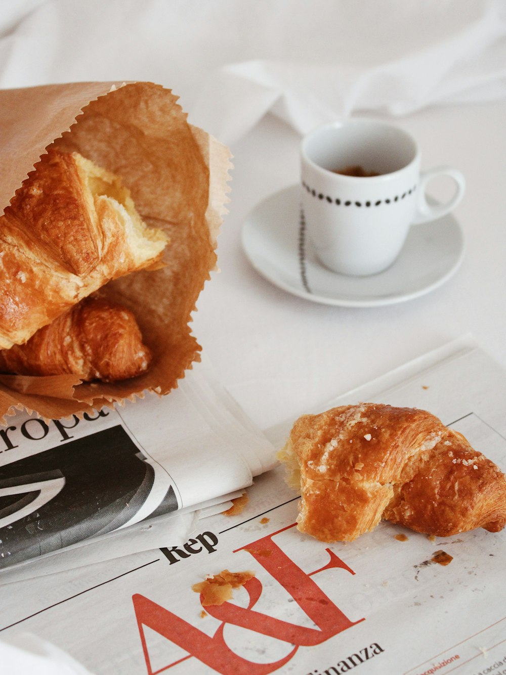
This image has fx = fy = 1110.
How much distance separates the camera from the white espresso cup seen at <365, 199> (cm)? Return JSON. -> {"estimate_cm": 55.0}
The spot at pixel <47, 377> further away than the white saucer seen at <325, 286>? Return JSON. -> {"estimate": false}
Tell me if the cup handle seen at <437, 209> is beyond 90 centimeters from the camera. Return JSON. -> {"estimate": false}
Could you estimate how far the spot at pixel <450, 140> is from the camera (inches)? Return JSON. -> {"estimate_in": 27.5}
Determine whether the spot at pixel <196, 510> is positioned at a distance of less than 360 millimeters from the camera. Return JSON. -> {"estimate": false}
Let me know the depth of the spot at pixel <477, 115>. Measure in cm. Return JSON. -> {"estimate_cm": 72.0}
